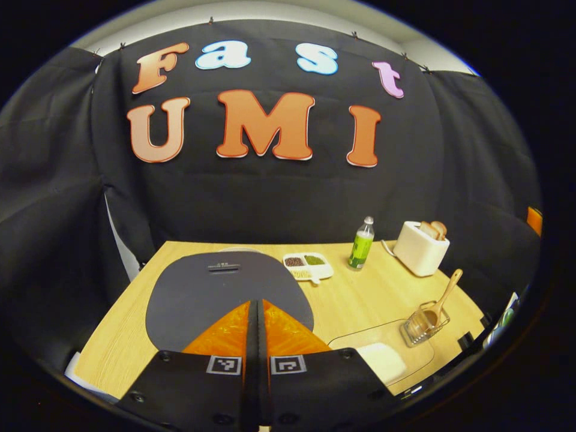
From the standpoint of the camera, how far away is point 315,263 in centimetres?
65.5

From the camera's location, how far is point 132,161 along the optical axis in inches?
25.27

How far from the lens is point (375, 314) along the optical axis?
417mm

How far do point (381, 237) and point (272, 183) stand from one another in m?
0.641

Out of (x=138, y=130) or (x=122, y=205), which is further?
(x=122, y=205)

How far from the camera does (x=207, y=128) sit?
0.616m

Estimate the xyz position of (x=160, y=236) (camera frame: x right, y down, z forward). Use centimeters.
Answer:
(-66.9, 12.1, 85.0)

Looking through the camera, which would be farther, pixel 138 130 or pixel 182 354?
pixel 138 130

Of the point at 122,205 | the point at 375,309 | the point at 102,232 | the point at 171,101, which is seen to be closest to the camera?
the point at 375,309

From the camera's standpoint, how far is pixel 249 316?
4.69 inches

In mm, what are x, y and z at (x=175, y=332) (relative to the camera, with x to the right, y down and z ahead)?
(-101, 128, 128)

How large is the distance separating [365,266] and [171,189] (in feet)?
2.821

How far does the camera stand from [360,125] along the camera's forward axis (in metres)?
0.694

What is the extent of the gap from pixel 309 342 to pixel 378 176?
86.3 centimetres

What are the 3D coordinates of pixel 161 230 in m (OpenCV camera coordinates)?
(-0.641, 0.085, 0.826)

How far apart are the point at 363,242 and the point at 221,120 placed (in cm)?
70.0

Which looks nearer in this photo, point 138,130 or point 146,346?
point 146,346

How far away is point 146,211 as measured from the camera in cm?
79.5

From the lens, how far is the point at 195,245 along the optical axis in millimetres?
743

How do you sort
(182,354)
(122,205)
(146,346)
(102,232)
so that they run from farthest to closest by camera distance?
(122,205) > (102,232) > (146,346) > (182,354)

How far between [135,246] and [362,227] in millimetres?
1118

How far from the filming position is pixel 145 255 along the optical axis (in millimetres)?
866

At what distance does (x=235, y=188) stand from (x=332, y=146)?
17.28 inches
